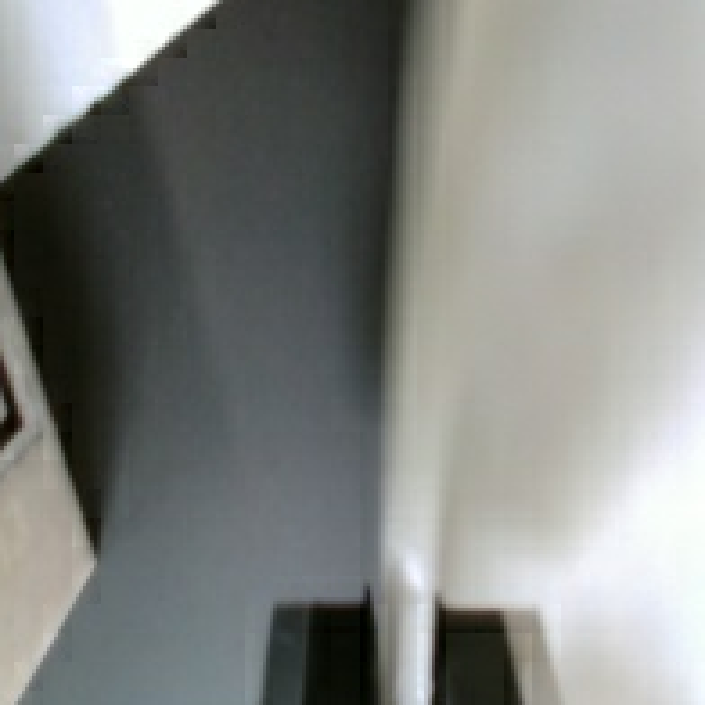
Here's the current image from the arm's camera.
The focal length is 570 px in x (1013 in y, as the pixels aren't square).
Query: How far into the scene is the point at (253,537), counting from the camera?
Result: I'd say 0.111 m.
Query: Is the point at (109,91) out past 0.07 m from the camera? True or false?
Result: true
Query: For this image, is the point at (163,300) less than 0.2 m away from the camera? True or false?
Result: true
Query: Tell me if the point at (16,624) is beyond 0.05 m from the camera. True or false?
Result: true
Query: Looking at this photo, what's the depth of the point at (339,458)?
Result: 0.103 m or so.
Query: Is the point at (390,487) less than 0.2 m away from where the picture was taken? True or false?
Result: true
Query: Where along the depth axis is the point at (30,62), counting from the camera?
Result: 0.097 m.
